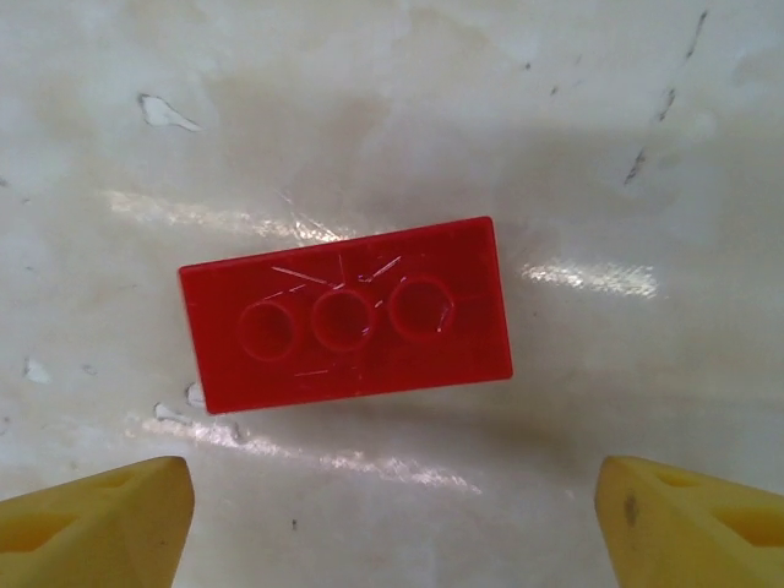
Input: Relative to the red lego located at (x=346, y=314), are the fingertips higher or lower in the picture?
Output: The fingertips are lower in the picture.
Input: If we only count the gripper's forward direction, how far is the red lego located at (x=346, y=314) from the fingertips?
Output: 0.7 in more.
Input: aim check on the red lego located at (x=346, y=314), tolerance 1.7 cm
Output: No
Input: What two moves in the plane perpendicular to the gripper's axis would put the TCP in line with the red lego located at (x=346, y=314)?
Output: Move the gripper 0.4 in left and 1.1 in up.
